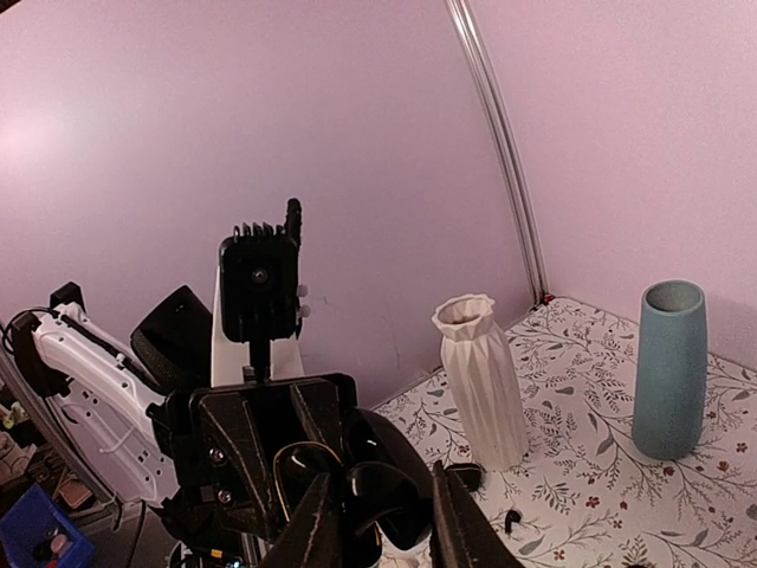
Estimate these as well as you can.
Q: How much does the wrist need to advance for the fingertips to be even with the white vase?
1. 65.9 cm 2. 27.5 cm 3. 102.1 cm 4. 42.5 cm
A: 2. 27.5 cm
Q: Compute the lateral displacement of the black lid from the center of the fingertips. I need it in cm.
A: Right: 0.5 cm.
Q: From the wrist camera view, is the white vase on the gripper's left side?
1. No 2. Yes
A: 1. No
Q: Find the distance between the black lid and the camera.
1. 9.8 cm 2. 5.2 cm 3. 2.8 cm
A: 1. 9.8 cm
